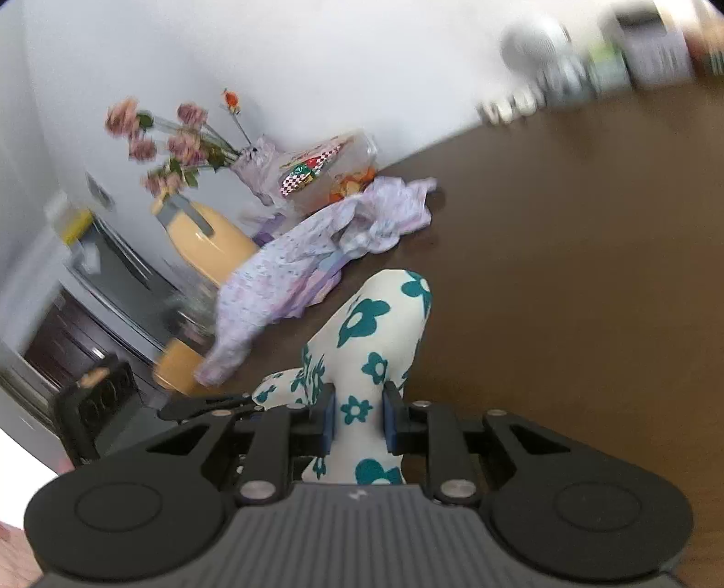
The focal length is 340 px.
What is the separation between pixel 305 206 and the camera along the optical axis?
625mm

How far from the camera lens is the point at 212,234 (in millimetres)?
699

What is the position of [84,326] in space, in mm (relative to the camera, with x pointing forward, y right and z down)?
(3088, -3284, 338)

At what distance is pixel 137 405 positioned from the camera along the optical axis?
0.232 meters

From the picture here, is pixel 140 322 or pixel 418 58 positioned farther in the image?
pixel 140 322

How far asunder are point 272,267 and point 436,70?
0.438 metres

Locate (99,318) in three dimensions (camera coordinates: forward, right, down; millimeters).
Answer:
(3068, -2971, 239)

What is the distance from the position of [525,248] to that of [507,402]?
13.5 cm

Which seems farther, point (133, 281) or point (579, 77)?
point (133, 281)

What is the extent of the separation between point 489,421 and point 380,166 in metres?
0.714

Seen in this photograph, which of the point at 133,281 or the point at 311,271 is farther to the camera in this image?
the point at 133,281

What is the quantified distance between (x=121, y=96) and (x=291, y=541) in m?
1.443

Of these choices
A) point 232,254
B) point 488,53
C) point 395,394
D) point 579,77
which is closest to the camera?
point 395,394

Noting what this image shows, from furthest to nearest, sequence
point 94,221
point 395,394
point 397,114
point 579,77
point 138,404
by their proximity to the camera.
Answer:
point 94,221, point 397,114, point 579,77, point 138,404, point 395,394

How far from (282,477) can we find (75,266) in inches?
126.15

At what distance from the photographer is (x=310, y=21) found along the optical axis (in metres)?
0.497

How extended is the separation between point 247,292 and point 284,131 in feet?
1.491

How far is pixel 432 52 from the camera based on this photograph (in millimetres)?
468

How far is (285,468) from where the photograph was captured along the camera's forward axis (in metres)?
0.063

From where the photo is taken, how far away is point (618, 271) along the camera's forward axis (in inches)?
7.01

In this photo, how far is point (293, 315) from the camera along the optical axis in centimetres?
47.4

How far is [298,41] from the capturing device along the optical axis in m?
0.545

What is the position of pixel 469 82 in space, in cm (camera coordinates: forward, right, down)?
(48.5, 18.2, -36.2)
